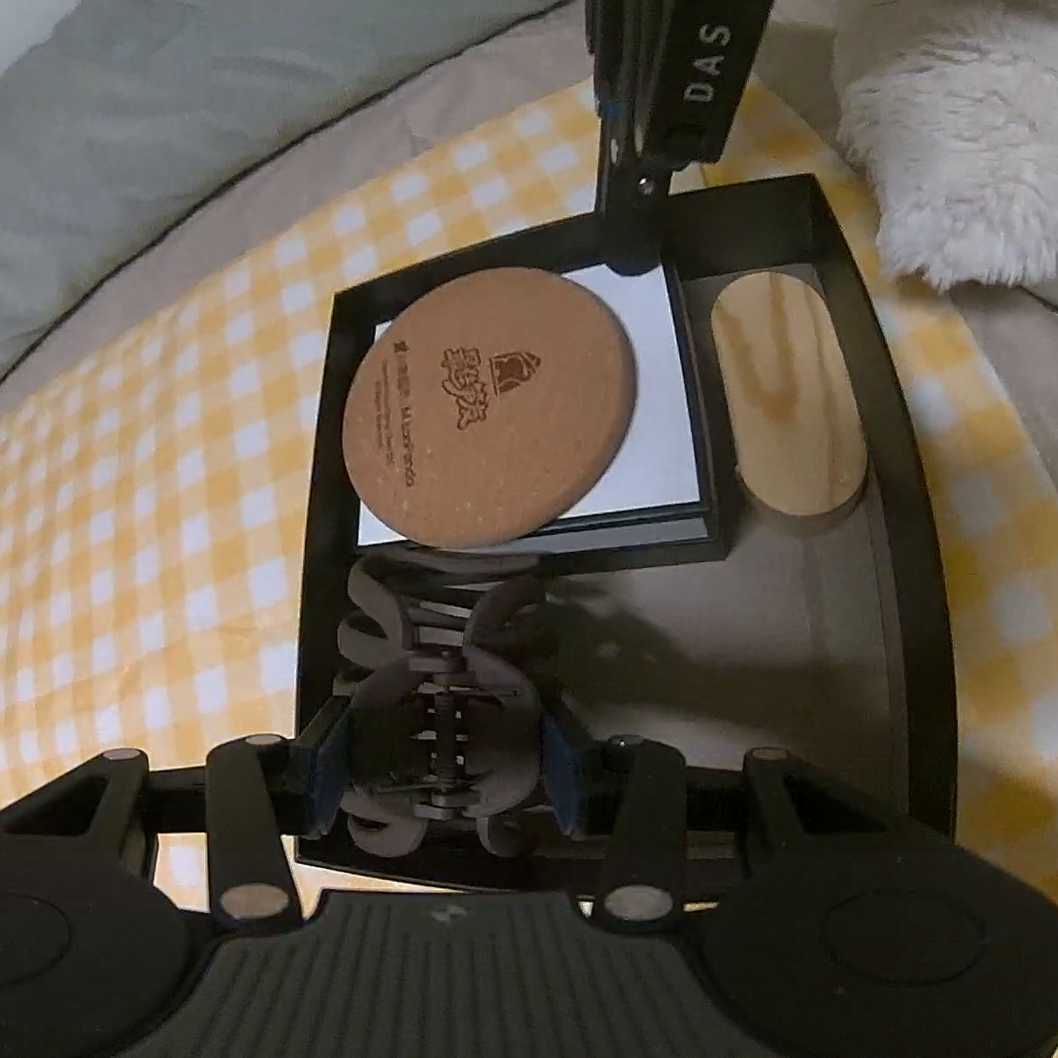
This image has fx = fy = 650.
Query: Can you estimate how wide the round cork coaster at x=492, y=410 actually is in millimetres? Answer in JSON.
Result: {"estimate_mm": 96}
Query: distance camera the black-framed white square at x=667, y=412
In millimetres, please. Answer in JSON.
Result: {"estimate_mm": 171}
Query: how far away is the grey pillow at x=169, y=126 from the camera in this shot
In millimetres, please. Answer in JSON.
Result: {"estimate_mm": 348}
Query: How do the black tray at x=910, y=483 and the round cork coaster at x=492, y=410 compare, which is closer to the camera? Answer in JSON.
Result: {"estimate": "black tray"}
